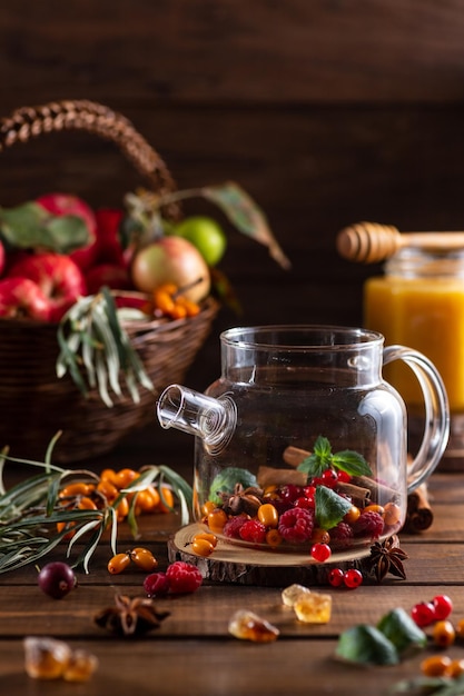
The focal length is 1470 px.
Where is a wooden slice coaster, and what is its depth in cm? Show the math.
Location: (255, 564)
Endpoints: (168, 553), (357, 566)
Apparent size = √((357 − 168)² + (566 − 553)²) = 189 px
Actual size ≈ 11.1 cm
Distance = focal length × actual size ÷ apparent size = 1470 × 11.1 ÷ 189 = 86.3 cm
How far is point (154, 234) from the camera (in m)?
1.196
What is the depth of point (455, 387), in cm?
114.9
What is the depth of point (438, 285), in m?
1.146
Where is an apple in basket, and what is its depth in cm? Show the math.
Location: (49, 280)
Endpoints: (9, 270), (86, 291)
Apparent size = √((86 − 9)² + (291 − 270)²) = 80 px
Actual size ≈ 6.1 cm
Distance = focal length × actual size ÷ apparent size = 1470 × 6.1 ÷ 80 = 112.1 cm
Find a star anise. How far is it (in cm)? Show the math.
Location: (130, 616)
Endpoints: (94, 618), (168, 614)
Apparent size = √((168 − 94)² + (618 − 614)²) = 74 px
Actual size ≈ 4.0 cm
Distance = focal length × actual size ÷ apparent size = 1470 × 4.0 ÷ 74 = 79.5 cm
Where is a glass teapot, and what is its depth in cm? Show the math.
Location: (306, 439)
Endpoints: (164, 426), (446, 430)
Apparent size = √((446 − 164)² + (430 − 426)²) = 282 px
Actual size ≈ 17.3 cm
Distance = focal length × actual size ÷ apparent size = 1470 × 17.3 ÷ 282 = 90.2 cm
